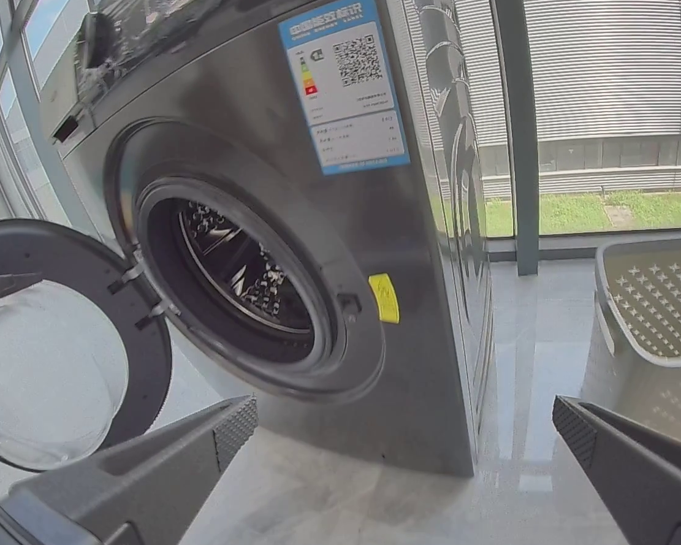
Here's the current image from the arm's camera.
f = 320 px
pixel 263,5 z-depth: 164mm
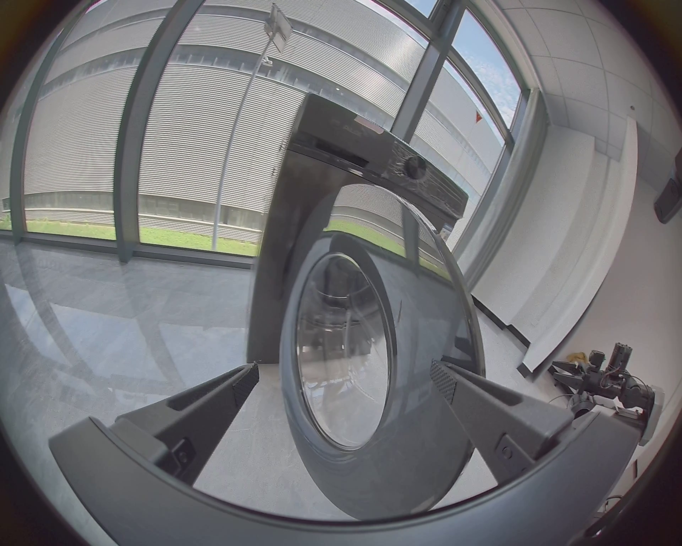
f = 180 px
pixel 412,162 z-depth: 379mm
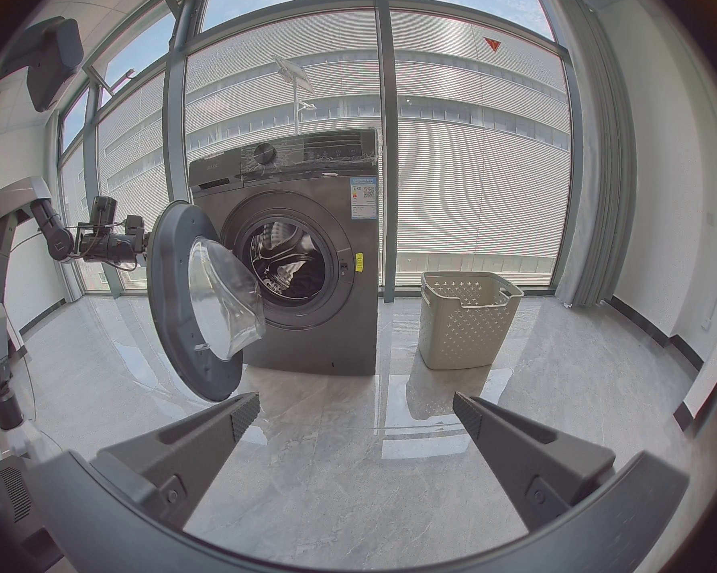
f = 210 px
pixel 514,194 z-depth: 1132mm
